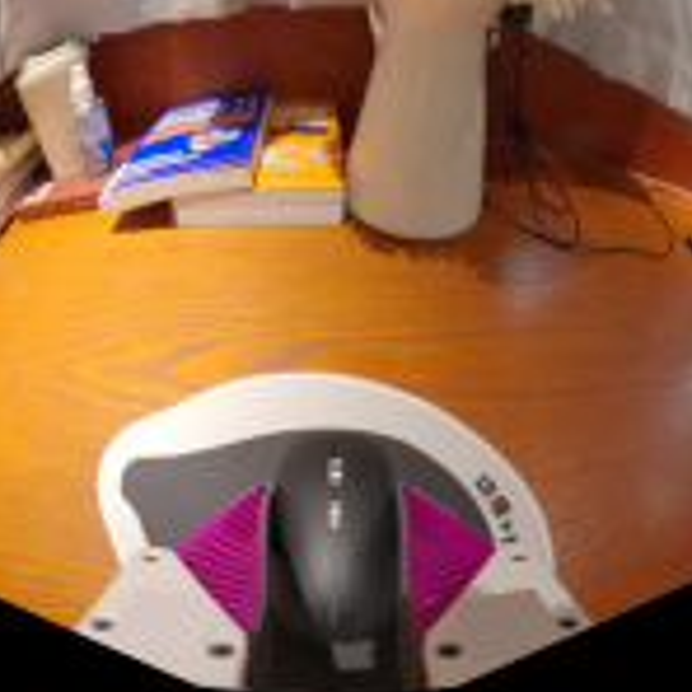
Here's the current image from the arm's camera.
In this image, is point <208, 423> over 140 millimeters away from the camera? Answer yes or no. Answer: Yes
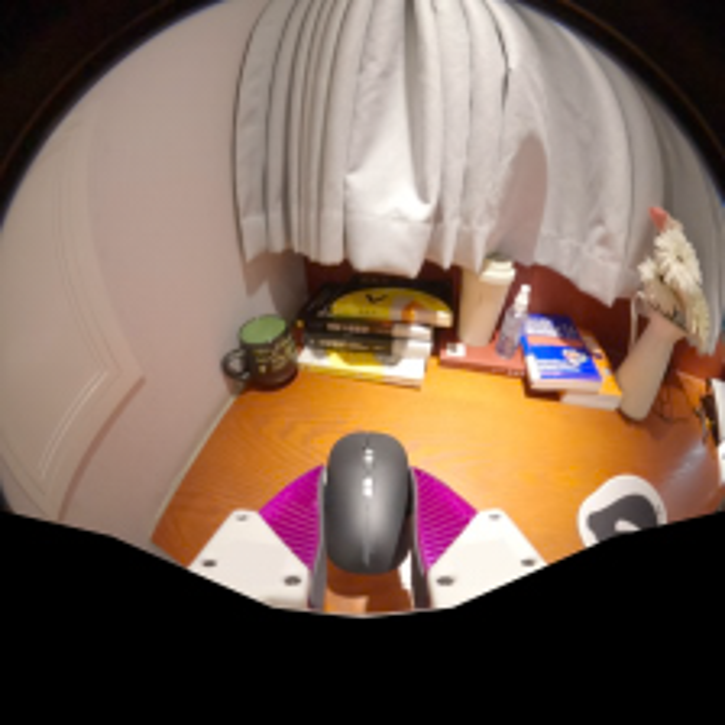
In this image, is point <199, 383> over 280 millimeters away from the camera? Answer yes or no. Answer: Yes
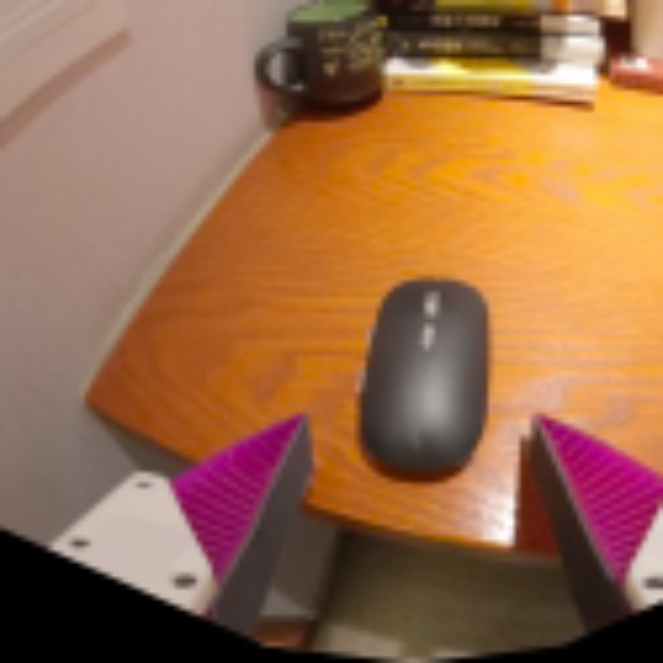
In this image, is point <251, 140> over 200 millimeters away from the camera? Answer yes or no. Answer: Yes
